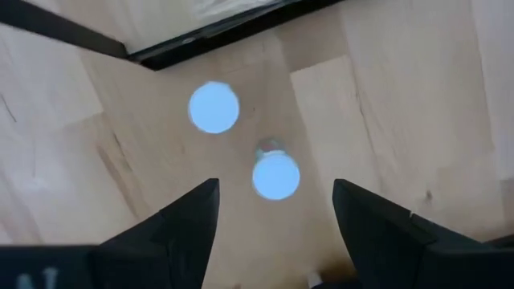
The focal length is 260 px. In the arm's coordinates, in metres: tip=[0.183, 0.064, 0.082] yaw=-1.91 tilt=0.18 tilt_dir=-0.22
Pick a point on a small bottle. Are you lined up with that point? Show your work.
Small bottle: pixel (276, 177)
Going straight down, the gripper lands at: (277, 166)
Gap right in the picture ≈ -0.001 m
Gap up in the picture ≈ -0.006 m
Picture right, in the arm's axes = (cos(yaw), sin(yaw)) = (cos(-1.91), sin(-1.91)) = (-0.333, -0.943)
Picture up, in the arm's axes = (-sin(yaw), cos(yaw)) = (0.943, -0.333)
Move = gap right · picture right + gap up · picture up = -0.001 · (-0.333, -0.943) + (-0.006) · (0.943, -0.333) = (-0.005, 0.003) m
New position = tip + move = (0.183, 0.064) + (-0.005, 0.003) = (0.178, 0.067) m
Length of the move = √((-0.005)² + 0.003²) = 0.006 m
Lined up (within 0.02 m)? 0.006 < 0.02, so yes
